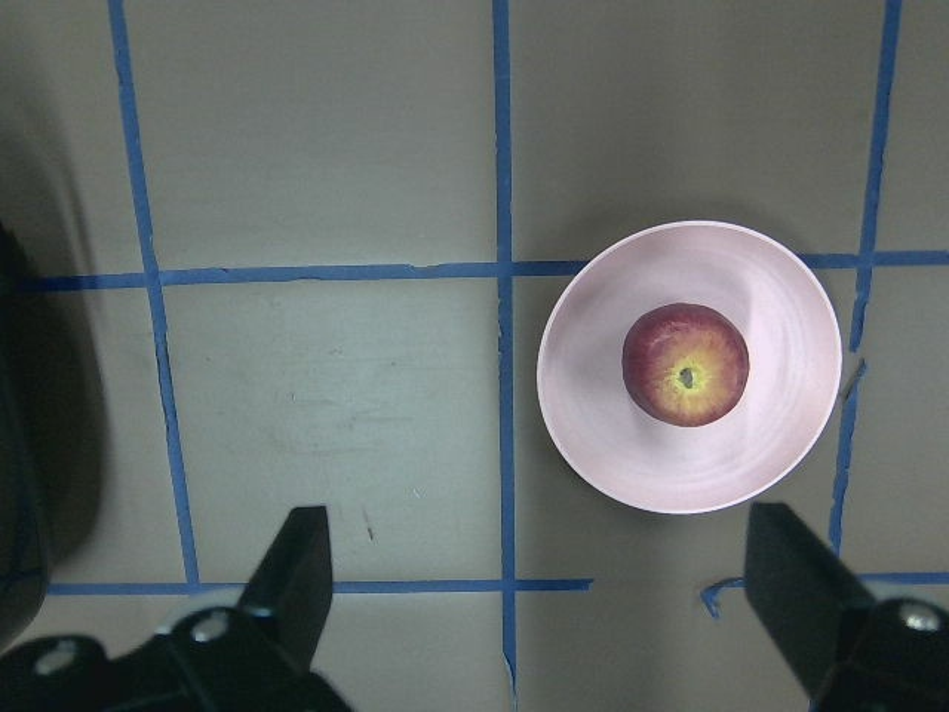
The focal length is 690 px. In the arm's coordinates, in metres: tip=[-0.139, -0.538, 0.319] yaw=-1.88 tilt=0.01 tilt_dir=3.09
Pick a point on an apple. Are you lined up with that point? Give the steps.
Apple: pixel (684, 352)
Spot straight below the gripper: (513, 311)
Error right in the picture ≈ 0.098 m
Error up in the picture ≈ -0.016 m
Picture right, in the arm's axes = (cos(yaw), sin(yaw)) = (cos(-1.88), sin(-1.88)) = (-0.304, -0.953)
Picture up, in the arm's axes = (-sin(yaw), cos(yaw)) = (0.953, -0.304)
Move = error right × picture right + error up × picture up = 0.098 × (-0.304, -0.953) + (-0.016) × (0.953, -0.304) = (-0.045, -0.089) m
Goal = tip + move = (-0.139, -0.538) + (-0.045, -0.089) = (-0.184, -0.627) m
Length of the move = √((-0.045)² + (-0.089)²) = 0.100 m
Lined up (within 0.02 m)? 0.100 ≥ 0.02, so no
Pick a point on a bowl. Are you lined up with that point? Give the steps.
Bowl: pixel (657, 466)
Spot straight below the gripper: (513, 311)
Error right in the picture ≈ 0.101 m
Error up in the picture ≈ -0.113 m
Picture right, in the arm's axes = (cos(yaw), sin(yaw)) = (cos(-1.88), sin(-1.88)) = (-0.304, -0.953)
Picture up, in the arm's axes = (-sin(yaw), cos(yaw)) = (0.953, -0.304)
Move = error right × picture right + error up × picture up = 0.101 × (-0.304, -0.953) + (-0.113) × (0.953, -0.304) = (-0.138, -0.062) m
Goal = tip + move = (-0.139, -0.538) + (-0.138, -0.062) = (-0.277, -0.600) m
Length of the move = √((-0.138)² + (-0.062)²) = 0.151 m
Lined up (within 0.02 m)? 0.151 ≥ 0.02, so no
